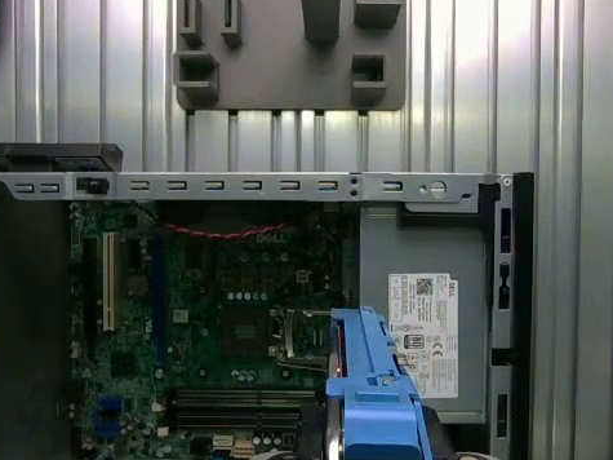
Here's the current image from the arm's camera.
(1) Quick one: depth of the point at [438, 281]? Measure in mm. Number only.
Solution: 310
(2) depth of the motherboard at [223, 327]
Measure in mm. Number only.
Solution: 458
(3) Which one is deeper in the image, the blue carrier at [374, 411] or the point at [519, 147]?
Solution: point at [519, 147]
